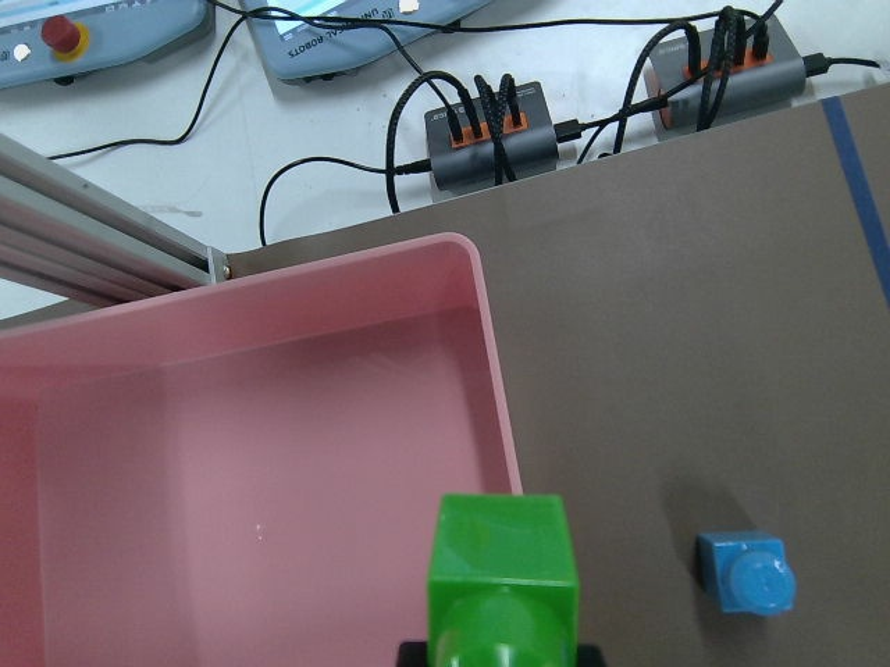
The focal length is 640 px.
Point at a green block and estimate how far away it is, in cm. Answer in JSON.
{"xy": [499, 578], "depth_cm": 13.0}
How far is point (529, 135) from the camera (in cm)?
47.4
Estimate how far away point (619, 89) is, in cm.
49.9
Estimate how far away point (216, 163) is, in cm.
56.0
